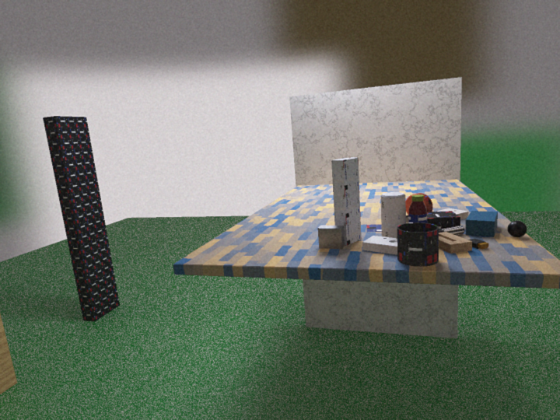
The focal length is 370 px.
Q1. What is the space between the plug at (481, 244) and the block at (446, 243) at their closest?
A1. Around 12 mm.

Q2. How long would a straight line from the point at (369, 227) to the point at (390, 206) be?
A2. Around 172 mm.

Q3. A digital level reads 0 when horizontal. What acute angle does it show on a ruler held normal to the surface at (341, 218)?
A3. Around 0 deg.

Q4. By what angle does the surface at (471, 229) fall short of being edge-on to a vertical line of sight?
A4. Around 0 deg.

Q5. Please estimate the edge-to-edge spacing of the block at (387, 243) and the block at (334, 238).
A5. Around 53 mm.

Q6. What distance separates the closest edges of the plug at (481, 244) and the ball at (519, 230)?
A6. Around 102 mm.

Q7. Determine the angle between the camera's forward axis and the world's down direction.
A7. Around 79 deg.

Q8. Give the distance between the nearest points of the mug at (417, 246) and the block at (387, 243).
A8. Around 10 mm.

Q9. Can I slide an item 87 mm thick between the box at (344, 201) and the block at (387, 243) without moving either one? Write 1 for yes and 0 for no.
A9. 0

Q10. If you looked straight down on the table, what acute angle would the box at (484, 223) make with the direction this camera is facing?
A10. Around 34 deg.

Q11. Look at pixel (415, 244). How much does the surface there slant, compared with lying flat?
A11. Around 90 deg.

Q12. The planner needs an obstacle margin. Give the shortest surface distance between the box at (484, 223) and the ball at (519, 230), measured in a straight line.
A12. Around 28 mm.

